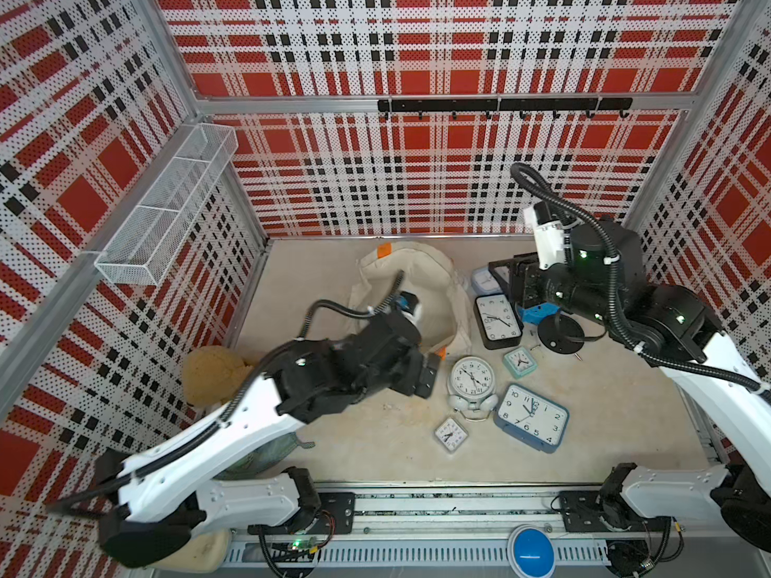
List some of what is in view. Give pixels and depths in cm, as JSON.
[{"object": "mint green small clock", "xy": [520, 362], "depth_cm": 93.2}, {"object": "blue round button", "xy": [530, 547], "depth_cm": 68.6}, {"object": "aluminium base rail", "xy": [399, 527], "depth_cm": 73.6}, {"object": "white wire mesh shelf", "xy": [142, 251], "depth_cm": 69.4}]
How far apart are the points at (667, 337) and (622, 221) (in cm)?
94.2
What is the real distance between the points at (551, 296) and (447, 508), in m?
0.516
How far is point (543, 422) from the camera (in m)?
0.837
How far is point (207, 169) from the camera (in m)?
0.795
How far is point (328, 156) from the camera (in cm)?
104.9
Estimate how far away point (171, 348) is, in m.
0.846
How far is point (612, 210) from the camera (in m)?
1.196
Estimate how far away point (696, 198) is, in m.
0.941
